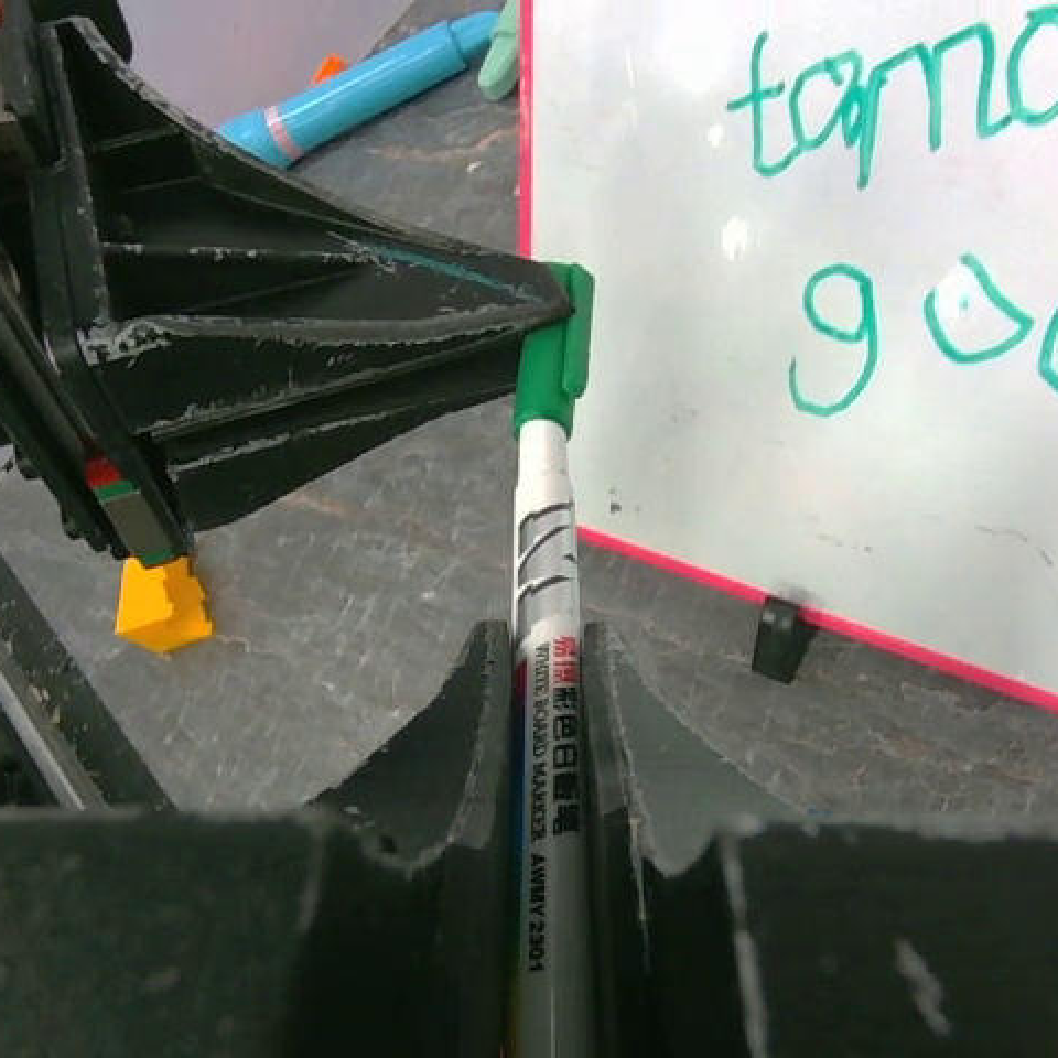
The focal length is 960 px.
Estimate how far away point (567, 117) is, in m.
0.354
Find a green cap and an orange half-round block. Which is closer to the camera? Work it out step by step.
Green cap: pixel (552, 373), depth ≈ 17.4 cm
Orange half-round block: pixel (162, 622), depth ≈ 49.2 cm
Depths: 17.4 < 49.2
Closer to the camera: green cap
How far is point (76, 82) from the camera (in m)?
0.189
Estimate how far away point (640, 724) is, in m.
0.101
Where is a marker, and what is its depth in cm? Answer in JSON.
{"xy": [292, 126], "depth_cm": 64.5}
